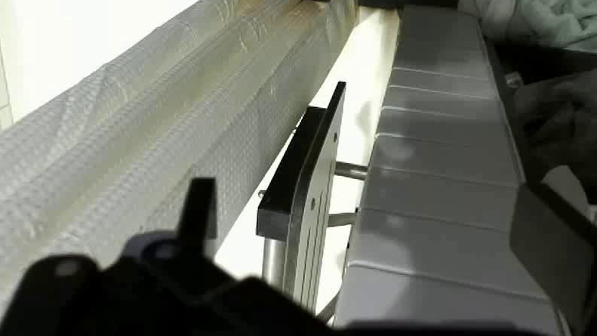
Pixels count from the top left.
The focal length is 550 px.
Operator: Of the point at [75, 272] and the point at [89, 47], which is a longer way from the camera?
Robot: the point at [89, 47]
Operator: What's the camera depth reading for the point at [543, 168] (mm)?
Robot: 556 mm
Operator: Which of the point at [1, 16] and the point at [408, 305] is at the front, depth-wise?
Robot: the point at [408, 305]
